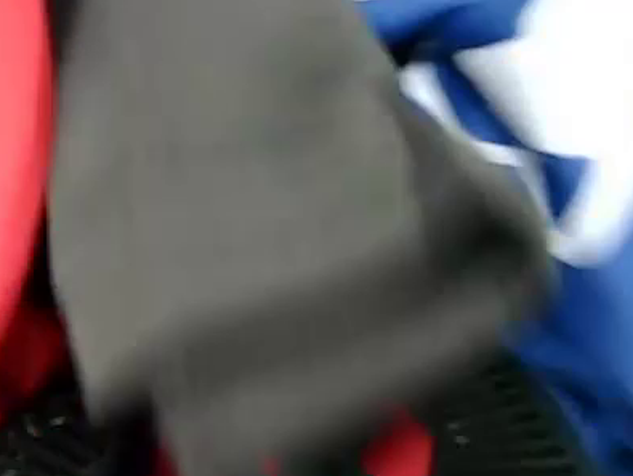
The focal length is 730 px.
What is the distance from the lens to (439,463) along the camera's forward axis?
0.304ft

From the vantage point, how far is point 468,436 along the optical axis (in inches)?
3.84

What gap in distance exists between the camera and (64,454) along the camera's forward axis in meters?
0.09

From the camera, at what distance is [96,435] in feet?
0.31

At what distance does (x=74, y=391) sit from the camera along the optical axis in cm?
10.3

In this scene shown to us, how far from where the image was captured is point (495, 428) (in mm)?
99

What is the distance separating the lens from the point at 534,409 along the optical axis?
10.4 centimetres

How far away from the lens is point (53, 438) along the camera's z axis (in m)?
0.09

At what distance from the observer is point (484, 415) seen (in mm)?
102
